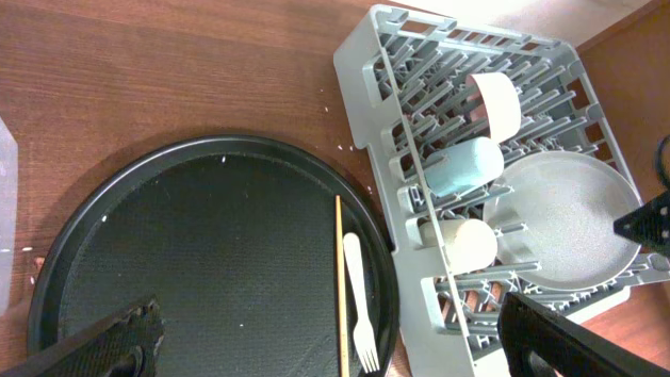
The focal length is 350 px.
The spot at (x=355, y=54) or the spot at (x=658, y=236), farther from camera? the spot at (x=355, y=54)
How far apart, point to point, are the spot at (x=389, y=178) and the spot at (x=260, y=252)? about 18.1 cm
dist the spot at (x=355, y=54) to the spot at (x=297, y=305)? about 33.7 cm
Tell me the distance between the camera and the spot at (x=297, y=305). about 39.1 cm
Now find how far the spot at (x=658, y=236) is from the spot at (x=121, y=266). about 51.7 cm
